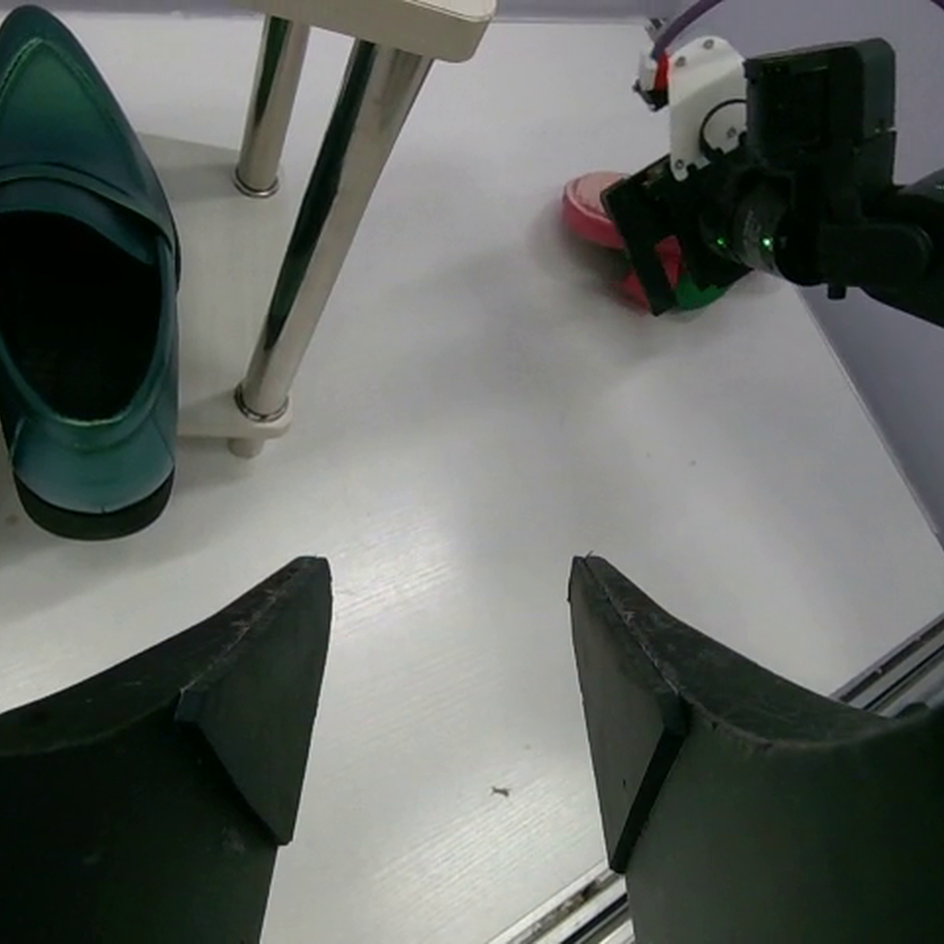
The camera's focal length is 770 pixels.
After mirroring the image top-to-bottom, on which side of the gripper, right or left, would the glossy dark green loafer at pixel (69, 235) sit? left
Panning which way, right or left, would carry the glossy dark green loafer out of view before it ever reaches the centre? right
